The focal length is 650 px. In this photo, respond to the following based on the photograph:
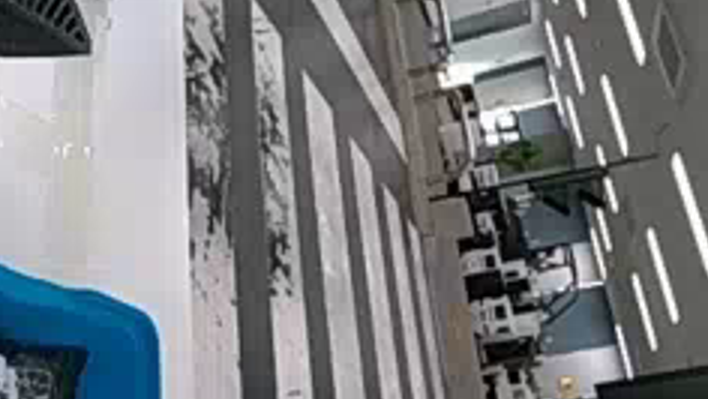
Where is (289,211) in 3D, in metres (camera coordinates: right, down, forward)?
(-0.329, 0.064, 3.289)

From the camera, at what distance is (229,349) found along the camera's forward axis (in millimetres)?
2329

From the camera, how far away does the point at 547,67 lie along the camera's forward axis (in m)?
7.783

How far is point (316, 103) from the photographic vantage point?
425.3cm

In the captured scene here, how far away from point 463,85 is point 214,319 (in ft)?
19.810

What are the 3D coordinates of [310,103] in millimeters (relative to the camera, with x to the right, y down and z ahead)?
(-277, -596, 4098)

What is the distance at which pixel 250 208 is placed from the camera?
2814 millimetres

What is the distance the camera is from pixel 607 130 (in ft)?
25.465

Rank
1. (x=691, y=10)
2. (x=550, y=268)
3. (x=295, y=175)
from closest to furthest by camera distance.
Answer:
(x=295, y=175) → (x=691, y=10) → (x=550, y=268)

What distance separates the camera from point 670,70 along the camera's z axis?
612.0cm

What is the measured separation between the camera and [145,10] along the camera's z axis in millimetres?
707

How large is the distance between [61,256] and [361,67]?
5.645 metres

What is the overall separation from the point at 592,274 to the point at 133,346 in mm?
9112

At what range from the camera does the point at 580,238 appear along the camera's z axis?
8.802 m

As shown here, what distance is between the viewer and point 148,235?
61.1cm

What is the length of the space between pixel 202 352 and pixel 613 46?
681.3cm

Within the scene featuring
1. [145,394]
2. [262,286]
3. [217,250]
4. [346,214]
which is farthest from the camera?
[346,214]

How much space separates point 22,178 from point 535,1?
312.77 inches

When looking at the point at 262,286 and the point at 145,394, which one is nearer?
the point at 145,394

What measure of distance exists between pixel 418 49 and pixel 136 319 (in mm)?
7667

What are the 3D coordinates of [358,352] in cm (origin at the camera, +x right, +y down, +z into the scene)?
(2.3, 92.8, 390.9)

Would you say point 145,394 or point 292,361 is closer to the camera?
point 145,394

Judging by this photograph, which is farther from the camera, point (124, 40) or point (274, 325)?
point (274, 325)
